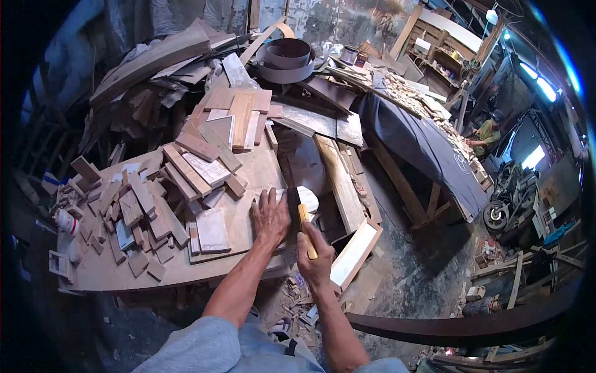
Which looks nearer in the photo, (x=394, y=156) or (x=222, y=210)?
(x=222, y=210)

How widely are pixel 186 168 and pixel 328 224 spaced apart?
1.281 metres

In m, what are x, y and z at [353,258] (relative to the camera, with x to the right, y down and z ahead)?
(0.321, 0.411, 1.123)

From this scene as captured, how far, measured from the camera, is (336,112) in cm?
122.7

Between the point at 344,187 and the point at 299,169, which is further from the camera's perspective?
the point at 344,187

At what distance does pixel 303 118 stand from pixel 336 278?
3.218 feet

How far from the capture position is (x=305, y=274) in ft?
1.184

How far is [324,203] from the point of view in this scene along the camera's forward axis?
1.544 meters

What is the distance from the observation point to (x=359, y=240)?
3.939ft

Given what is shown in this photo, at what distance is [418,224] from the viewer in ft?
5.075

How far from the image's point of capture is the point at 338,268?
108.7 centimetres

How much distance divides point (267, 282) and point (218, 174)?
1.050m

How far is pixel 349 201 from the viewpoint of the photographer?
142.0 centimetres

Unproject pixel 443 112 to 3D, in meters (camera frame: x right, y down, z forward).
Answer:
(2.106, -1.199, 2.086)

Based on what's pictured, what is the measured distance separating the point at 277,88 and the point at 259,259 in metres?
1.087

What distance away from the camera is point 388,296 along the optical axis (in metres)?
1.348

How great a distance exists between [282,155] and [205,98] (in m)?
0.711

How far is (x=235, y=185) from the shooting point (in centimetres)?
53.0

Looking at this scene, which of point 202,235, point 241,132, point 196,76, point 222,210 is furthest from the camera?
point 196,76

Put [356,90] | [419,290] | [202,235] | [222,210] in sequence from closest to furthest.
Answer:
[202,235]
[222,210]
[419,290]
[356,90]

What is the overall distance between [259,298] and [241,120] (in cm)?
122.5

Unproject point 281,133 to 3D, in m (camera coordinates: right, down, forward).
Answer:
(-0.162, -0.457, 1.427)

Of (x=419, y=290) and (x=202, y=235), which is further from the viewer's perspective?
(x=419, y=290)
